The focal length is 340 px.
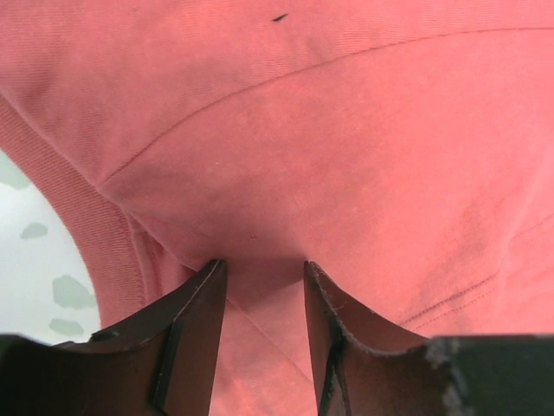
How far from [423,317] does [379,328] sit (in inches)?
4.84

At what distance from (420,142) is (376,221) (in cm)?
3.9

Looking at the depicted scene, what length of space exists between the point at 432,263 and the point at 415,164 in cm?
5.5

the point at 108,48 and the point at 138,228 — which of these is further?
the point at 138,228

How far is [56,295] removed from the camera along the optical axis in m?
0.143

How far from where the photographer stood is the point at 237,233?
14.0 cm

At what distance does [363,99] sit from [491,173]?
0.259ft

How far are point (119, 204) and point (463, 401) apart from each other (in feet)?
0.411

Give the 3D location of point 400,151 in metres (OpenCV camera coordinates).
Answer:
(0.051, -0.026, 0.146)

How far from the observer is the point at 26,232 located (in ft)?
0.434

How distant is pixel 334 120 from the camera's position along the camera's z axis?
13.4 centimetres

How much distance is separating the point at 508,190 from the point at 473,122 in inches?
1.68

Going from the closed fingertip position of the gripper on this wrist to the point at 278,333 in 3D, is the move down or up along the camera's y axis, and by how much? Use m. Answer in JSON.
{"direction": "down", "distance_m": 0.035}

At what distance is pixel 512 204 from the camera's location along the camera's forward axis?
169mm

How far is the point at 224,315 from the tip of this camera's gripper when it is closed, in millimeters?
31

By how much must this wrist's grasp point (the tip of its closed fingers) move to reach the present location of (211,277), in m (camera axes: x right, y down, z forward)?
(-0.017, -0.001, -0.029)

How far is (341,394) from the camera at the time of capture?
0.217 feet

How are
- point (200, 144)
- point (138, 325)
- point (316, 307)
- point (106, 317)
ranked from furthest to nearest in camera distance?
point (106, 317) > point (200, 144) > point (316, 307) > point (138, 325)

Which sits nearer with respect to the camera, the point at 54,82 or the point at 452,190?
the point at 54,82

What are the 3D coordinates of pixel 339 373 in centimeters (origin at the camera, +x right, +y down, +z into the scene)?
(1.1, 3.3, 6.7)

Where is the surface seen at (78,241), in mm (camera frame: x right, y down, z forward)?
(-82, 12, 134)

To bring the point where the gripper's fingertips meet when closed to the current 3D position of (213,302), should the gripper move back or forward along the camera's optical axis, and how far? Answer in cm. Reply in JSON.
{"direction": "back", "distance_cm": 2.9}

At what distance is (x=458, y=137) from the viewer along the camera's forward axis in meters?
0.152

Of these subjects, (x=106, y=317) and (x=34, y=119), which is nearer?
(x=34, y=119)

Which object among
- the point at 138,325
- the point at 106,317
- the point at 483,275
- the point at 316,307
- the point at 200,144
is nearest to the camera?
the point at 138,325

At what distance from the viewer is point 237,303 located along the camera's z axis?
0.505ft

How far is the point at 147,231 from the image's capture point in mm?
132
